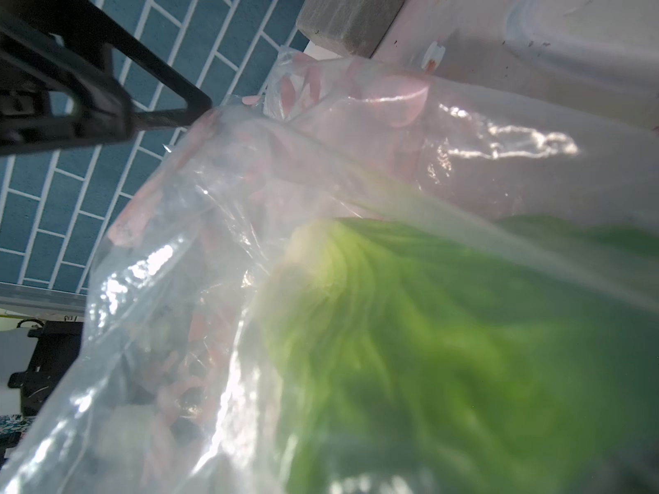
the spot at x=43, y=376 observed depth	27 cm
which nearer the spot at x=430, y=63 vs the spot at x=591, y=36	The spot at x=591, y=36
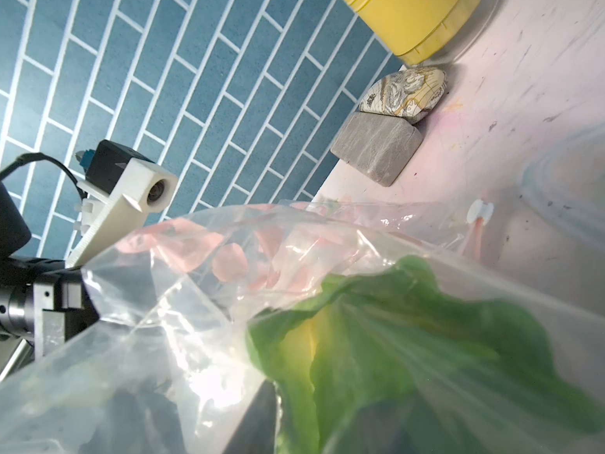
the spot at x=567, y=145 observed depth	16 cm
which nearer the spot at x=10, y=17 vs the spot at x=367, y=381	The spot at x=367, y=381
